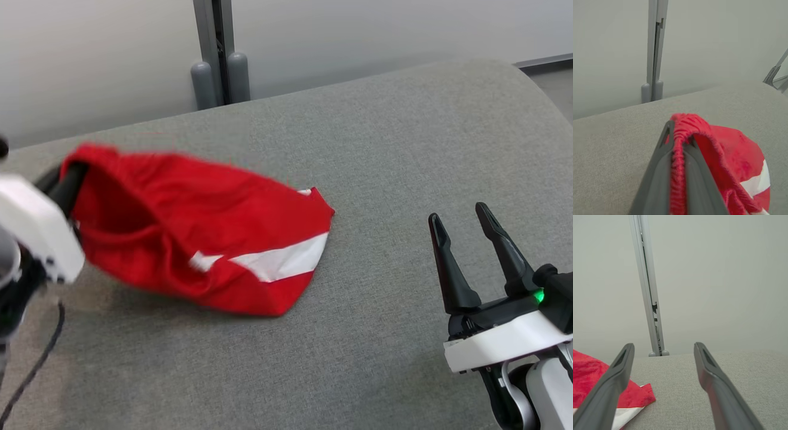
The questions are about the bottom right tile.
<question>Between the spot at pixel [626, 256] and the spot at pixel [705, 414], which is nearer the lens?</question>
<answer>the spot at pixel [705, 414]</answer>
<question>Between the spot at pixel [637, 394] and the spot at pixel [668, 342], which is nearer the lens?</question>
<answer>the spot at pixel [637, 394]</answer>
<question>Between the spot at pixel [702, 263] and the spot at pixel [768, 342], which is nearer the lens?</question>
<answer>the spot at pixel [702, 263]</answer>
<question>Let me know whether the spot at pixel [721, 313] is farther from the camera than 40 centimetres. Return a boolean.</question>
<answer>true</answer>
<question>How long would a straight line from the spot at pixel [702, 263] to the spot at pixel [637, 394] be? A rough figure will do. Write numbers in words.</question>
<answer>fifty-nine centimetres</answer>
